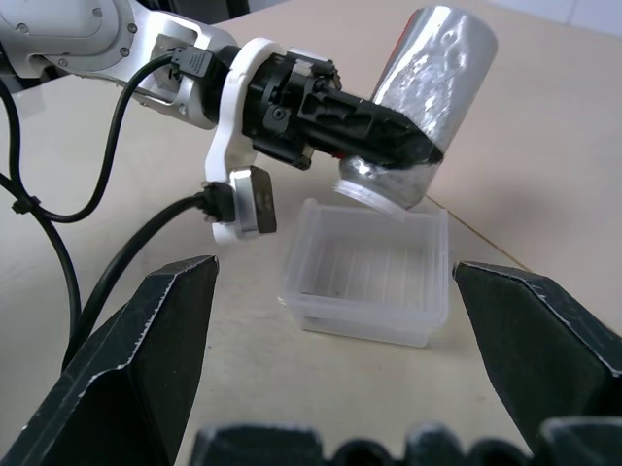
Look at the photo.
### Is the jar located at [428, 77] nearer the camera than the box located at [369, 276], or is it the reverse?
The jar

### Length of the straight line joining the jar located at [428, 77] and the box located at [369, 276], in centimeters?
About 14.0 cm

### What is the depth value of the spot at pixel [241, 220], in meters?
About 0.196 m

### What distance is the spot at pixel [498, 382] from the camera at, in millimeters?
About 83 mm

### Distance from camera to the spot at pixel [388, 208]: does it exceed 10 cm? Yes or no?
Yes

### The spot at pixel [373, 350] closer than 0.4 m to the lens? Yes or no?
Yes

